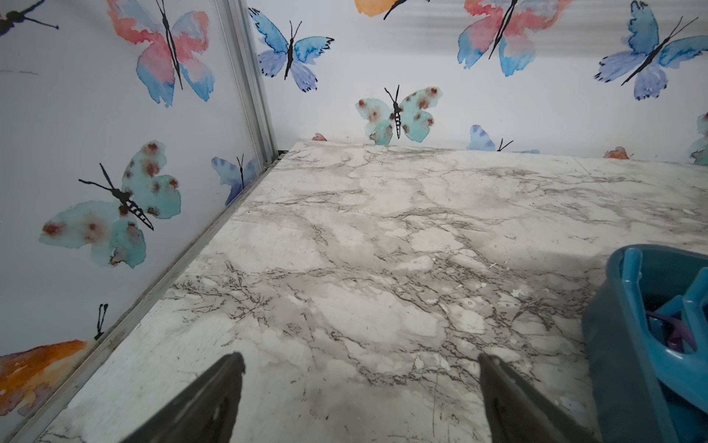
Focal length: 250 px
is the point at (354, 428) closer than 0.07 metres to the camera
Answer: no
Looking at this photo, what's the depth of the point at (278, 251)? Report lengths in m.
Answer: The depth is 0.287 metres.
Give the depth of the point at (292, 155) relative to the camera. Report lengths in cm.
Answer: The camera is 47.2 centimetres from the point at (292, 155).
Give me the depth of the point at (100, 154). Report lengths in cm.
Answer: The depth is 26.6 centimetres.
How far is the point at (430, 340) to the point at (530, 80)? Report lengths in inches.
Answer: My estimate is 17.1 inches.
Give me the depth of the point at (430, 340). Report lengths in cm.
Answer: Depth: 20.9 centimetres.
